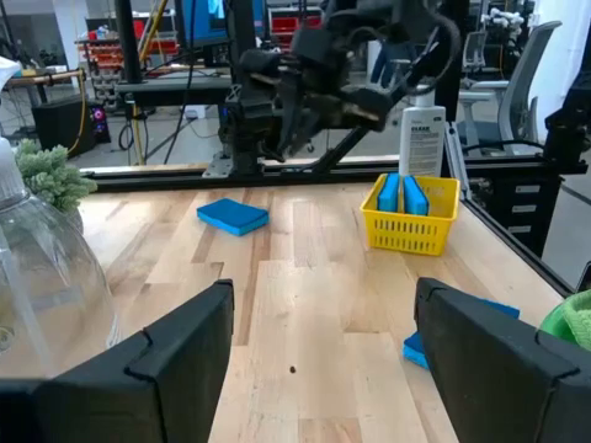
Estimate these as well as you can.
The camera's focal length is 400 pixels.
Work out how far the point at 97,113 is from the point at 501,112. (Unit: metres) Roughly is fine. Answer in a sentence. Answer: I get 4.6 m.
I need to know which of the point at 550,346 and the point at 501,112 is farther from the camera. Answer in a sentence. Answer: That's the point at 501,112.
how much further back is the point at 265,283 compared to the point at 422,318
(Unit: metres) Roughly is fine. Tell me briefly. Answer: Around 0.4 m, I think.
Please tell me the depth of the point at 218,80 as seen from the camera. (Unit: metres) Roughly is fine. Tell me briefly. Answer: Depth: 1.2 m.
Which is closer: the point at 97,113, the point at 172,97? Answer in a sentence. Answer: The point at 172,97 is closer.
